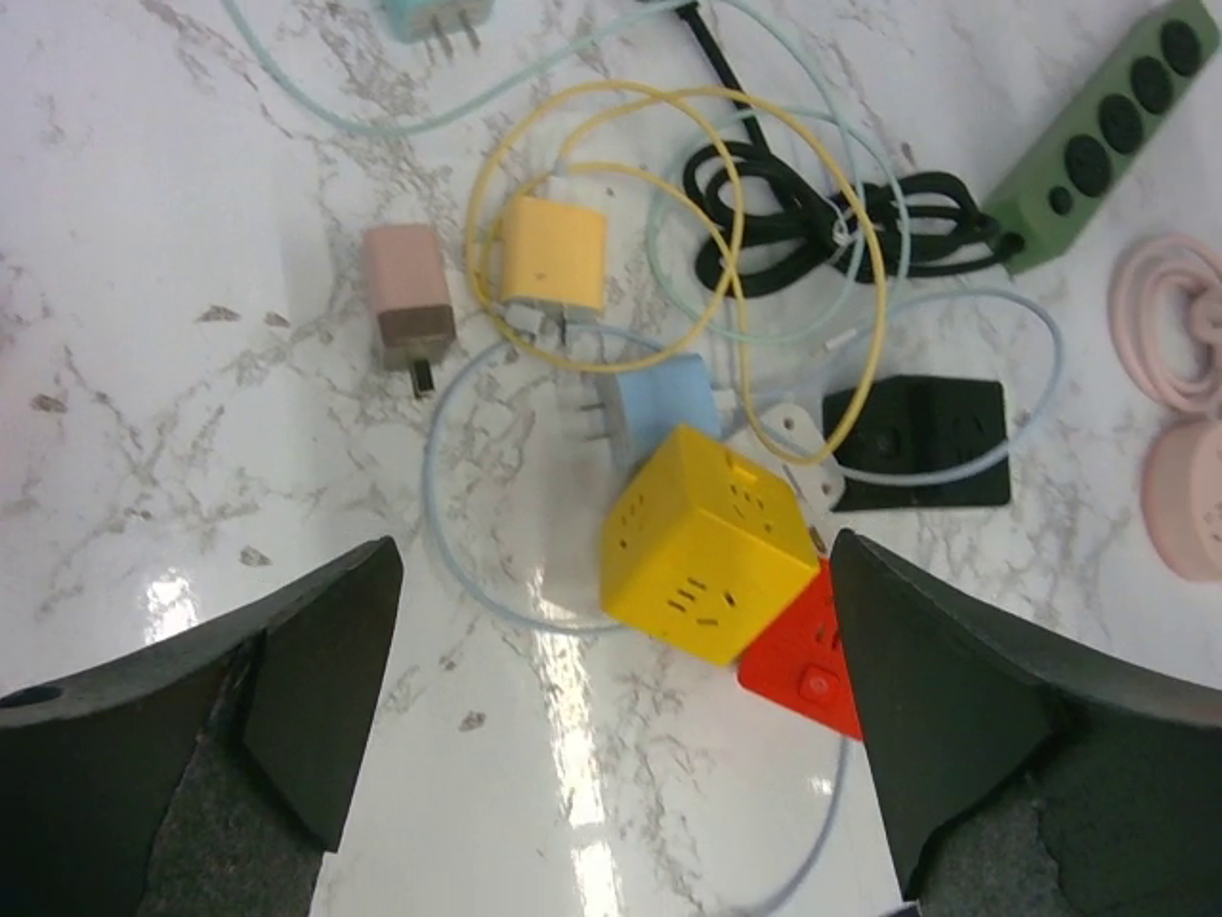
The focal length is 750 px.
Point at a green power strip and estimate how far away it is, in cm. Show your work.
Location: (1093, 149)
Edge pixels: (1070, 105), (1134, 160)
Size in pixels = sqrt((1134 - 1070)^2 + (160 - 105)^2) = 84 px
Actual size ≈ 5.1 cm
Depth = focal length * actual size / size in pixels = 750 * 5.1 / 84 = 45.5 cm
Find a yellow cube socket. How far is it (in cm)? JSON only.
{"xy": [703, 549], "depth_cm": 26.2}
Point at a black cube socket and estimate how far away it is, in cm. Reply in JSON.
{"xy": [921, 440], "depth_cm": 32.5}
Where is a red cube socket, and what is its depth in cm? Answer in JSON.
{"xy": [812, 665], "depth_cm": 28.3}
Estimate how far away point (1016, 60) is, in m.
0.457
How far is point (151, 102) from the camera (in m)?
0.278
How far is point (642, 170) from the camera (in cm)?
35.2
